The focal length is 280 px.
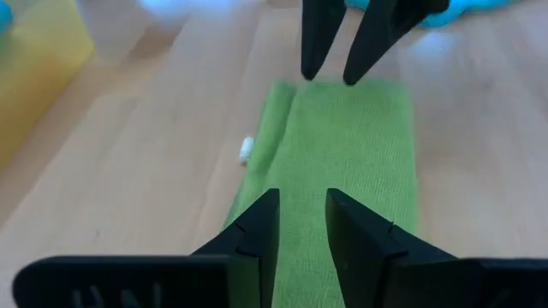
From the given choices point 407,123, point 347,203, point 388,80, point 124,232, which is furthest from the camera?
point 388,80

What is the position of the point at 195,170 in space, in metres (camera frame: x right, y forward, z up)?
(-0.059, 0.203, -0.010)

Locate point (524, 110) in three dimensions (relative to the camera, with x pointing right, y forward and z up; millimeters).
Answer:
(186, 206, 35)

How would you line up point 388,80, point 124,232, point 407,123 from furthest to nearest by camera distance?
point 388,80
point 407,123
point 124,232

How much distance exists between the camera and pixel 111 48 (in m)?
0.323

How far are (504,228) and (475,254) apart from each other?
0.026m

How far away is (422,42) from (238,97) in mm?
187

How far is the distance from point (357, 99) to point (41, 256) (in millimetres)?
247

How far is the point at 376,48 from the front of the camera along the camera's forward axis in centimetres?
14.9

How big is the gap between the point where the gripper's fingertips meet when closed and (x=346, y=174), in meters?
0.085

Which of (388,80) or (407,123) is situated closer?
(407,123)

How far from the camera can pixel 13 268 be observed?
17.2cm

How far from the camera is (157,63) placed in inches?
11.56

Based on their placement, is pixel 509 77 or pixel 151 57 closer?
pixel 509 77

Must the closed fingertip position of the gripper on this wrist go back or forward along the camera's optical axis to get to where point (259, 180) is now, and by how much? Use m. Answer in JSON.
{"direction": "forward", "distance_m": 0.080}

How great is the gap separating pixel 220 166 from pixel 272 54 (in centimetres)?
14.1

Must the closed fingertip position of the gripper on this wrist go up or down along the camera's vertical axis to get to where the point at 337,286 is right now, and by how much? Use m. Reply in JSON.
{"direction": "down", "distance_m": 0.049}

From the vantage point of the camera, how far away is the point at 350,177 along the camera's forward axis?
18.5 centimetres

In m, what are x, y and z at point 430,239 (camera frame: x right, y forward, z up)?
(0.088, 0.157, -0.047)

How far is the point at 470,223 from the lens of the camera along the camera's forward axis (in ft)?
0.525

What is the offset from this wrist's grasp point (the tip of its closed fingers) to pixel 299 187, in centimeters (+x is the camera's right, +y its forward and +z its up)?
(0.5, 7.3, -0.1)

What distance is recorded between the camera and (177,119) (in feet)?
0.781

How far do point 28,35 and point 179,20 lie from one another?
157 millimetres

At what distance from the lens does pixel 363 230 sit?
0.234ft

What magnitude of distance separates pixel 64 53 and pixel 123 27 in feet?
0.313

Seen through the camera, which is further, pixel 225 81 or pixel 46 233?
pixel 225 81

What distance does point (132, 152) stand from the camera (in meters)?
0.221
